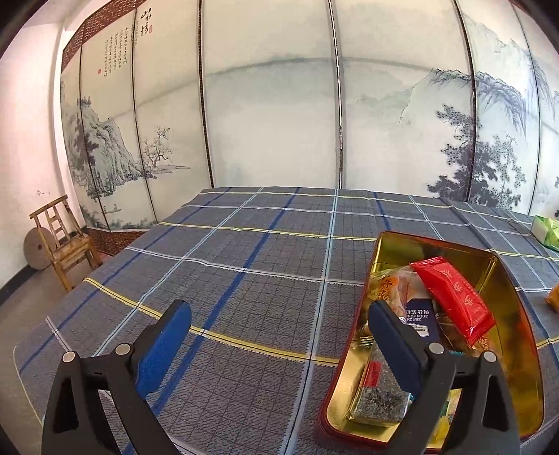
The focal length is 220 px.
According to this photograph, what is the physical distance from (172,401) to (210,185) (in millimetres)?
847

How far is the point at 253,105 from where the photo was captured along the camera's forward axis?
69.0 cm

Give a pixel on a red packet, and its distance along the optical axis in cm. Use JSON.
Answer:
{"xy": [454, 297], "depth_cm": 15.1}

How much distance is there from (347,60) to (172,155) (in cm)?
81.2

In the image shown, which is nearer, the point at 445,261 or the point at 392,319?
the point at 392,319

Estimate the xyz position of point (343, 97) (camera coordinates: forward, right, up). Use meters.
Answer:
(0.609, 0.204, 0.421)

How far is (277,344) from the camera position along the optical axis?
0.179 meters

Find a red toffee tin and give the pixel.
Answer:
[509,372]

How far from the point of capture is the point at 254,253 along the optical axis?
1.057 feet

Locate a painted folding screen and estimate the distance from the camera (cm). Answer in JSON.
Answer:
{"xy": [267, 101], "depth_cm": 67.4}

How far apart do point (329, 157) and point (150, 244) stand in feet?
1.953

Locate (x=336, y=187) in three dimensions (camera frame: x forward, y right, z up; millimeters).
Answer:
(748, 198, 140)

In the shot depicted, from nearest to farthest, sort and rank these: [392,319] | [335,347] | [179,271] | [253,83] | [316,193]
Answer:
[392,319], [335,347], [179,271], [316,193], [253,83]

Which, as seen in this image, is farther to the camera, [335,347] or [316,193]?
[316,193]

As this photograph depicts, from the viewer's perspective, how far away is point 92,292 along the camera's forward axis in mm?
238

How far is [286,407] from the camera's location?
123 mm

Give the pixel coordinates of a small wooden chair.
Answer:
(63, 242)

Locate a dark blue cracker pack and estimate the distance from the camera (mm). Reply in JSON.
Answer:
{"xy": [422, 318], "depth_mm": 163}

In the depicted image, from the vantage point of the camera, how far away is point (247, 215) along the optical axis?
1.506 feet

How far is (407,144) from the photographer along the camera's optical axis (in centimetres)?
61.0

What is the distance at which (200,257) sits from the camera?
0.319 meters

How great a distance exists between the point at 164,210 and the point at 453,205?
1.253 metres
